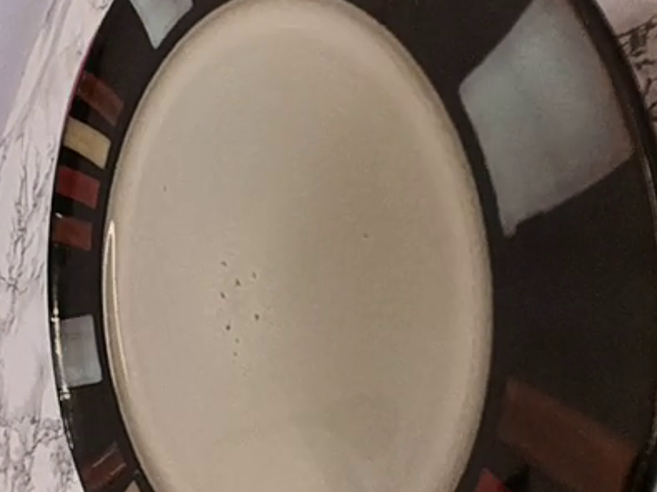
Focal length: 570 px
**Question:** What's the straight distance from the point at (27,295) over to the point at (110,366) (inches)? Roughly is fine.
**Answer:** About 7 inches.

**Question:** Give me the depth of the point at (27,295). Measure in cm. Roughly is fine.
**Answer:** About 34 centimetres.

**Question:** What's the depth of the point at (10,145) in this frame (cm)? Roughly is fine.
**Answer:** About 36 centimetres.

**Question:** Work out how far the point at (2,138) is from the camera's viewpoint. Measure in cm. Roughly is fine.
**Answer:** About 38 centimetres.

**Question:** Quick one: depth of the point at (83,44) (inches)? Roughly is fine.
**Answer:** About 11 inches.

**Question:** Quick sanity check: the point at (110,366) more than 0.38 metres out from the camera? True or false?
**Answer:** False.

